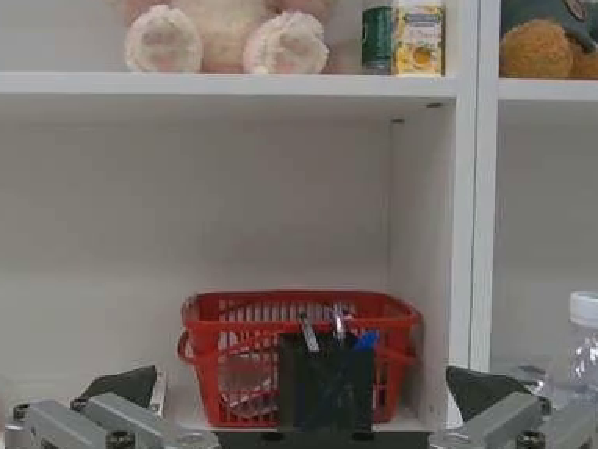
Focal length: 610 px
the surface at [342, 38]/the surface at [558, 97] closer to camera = the surface at [558, 97]
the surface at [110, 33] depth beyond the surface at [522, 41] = 17.6 centimeters
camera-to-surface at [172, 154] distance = 76.2 centimeters
